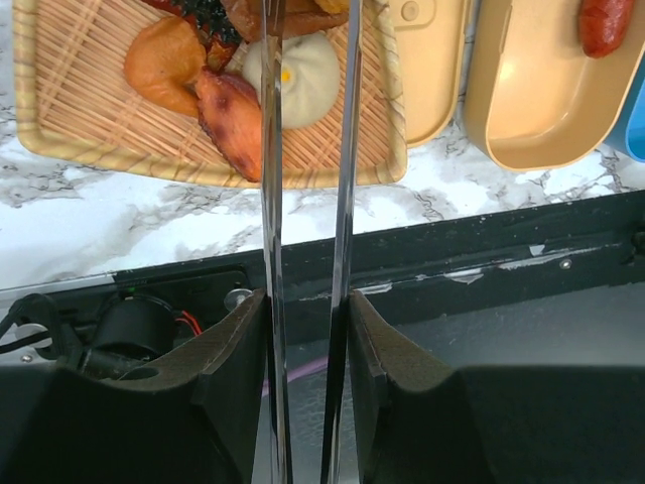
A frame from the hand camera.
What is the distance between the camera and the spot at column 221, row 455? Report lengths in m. 0.080
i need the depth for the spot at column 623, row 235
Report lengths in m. 0.411
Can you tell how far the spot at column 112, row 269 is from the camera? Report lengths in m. 0.330
